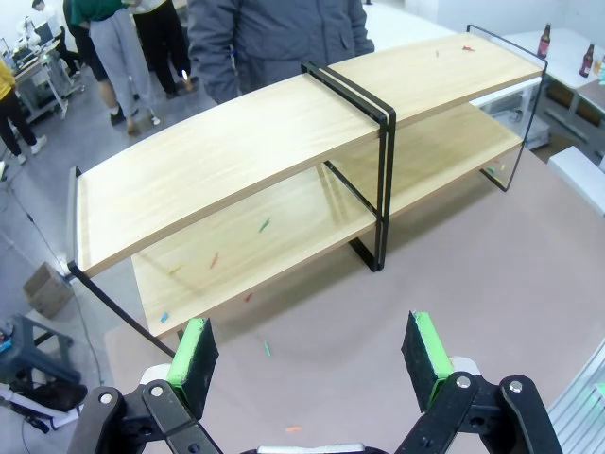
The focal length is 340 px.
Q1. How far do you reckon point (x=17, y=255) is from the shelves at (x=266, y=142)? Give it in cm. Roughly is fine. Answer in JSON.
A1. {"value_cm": 253}

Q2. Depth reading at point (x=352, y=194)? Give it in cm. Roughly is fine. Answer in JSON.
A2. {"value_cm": 59}

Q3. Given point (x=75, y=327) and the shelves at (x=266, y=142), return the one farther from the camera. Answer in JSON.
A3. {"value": "point (x=75, y=327)"}

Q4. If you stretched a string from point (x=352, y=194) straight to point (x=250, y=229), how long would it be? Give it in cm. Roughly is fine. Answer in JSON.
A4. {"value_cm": 19}

